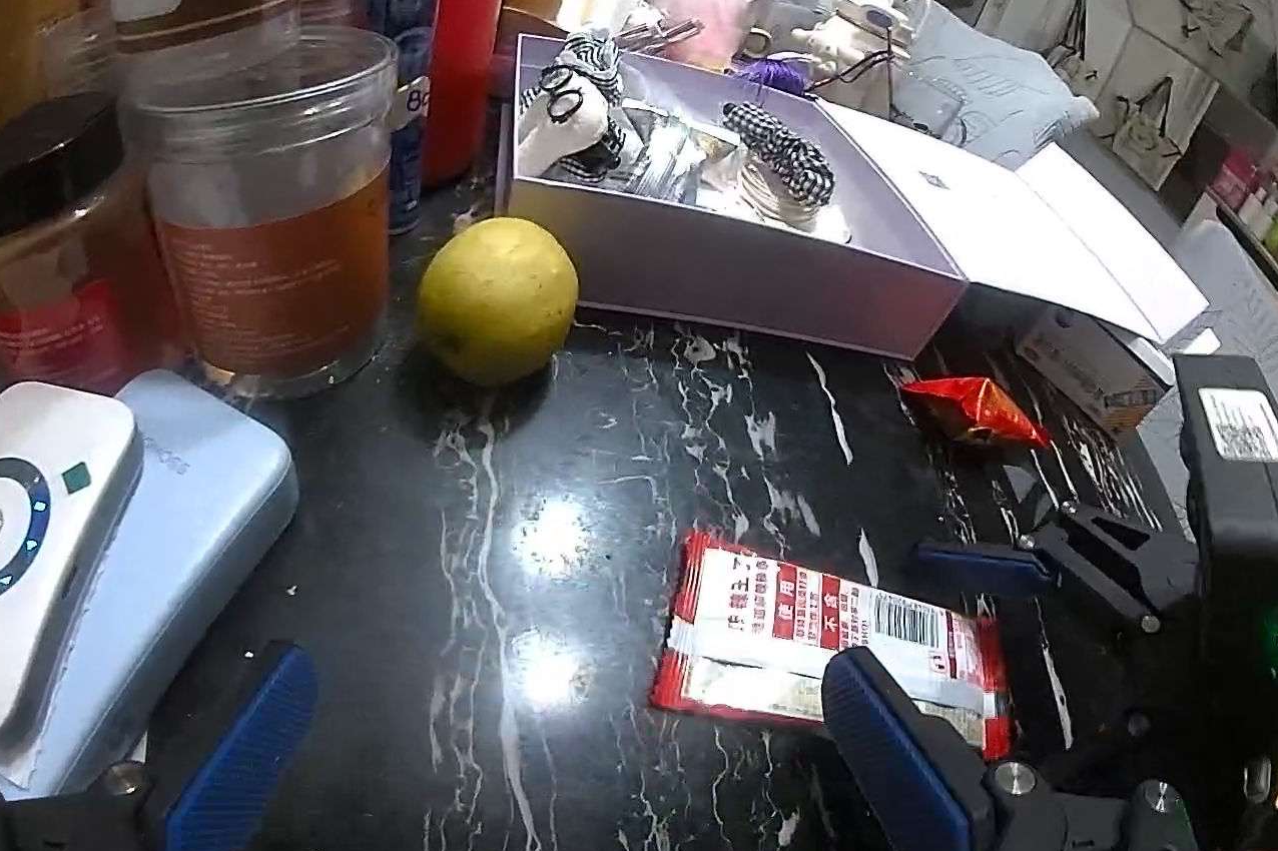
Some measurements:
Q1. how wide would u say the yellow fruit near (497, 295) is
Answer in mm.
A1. Best guess: 53 mm.

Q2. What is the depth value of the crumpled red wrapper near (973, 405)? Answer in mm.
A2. Roughly 234 mm.

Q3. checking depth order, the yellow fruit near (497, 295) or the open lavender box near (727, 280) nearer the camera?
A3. That's the yellow fruit.

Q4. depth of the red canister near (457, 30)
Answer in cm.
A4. Its depth is about 22.6 cm.

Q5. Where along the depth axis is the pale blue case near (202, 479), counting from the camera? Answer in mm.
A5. Close to 147 mm.

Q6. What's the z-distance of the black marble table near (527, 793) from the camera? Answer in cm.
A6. Roughly 14.6 cm.

